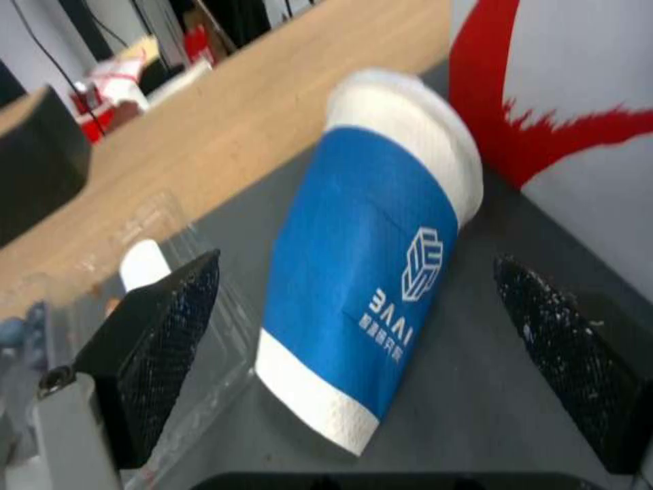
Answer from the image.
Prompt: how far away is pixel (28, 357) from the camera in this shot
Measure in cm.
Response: 24.1 centimeters

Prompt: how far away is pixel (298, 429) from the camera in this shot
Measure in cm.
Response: 17.2 centimeters

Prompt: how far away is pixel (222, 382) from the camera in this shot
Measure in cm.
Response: 19.2 centimeters

